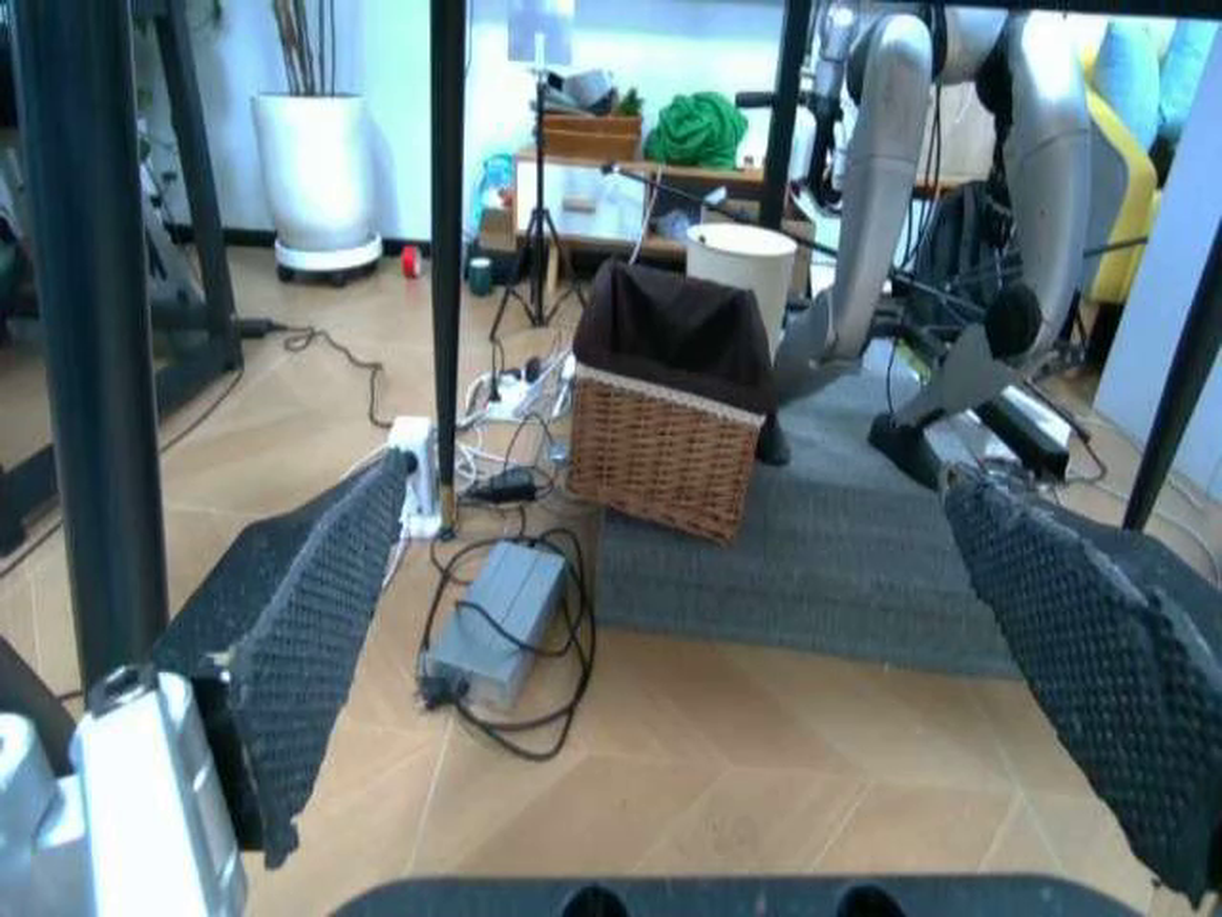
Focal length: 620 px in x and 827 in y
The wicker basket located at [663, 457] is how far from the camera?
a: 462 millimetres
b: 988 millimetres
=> b
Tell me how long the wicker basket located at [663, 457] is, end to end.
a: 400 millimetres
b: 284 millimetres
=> b
